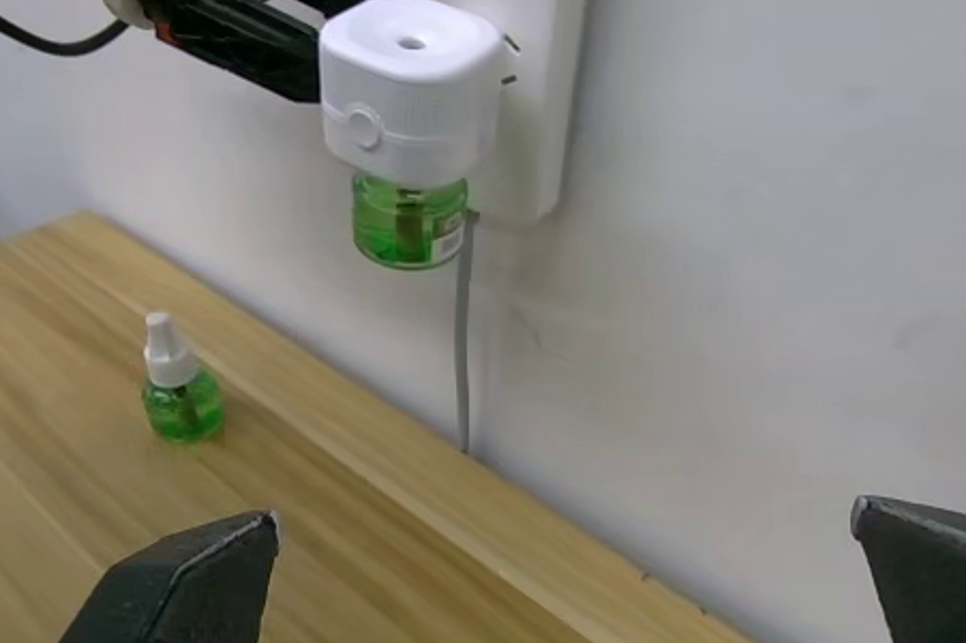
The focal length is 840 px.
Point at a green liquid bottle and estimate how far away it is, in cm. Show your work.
Pixel: (183, 399)
Endpoints: (148, 378), (213, 378)
Size in the image = 213 - 148 = 65 px
Physical size ≈ 3.8 cm
Distance = focal length * physical size / size in the image = 840 * 3.8 / 65 = 49.1 cm
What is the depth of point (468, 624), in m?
0.435
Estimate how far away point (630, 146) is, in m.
0.343
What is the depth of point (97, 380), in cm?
57.5
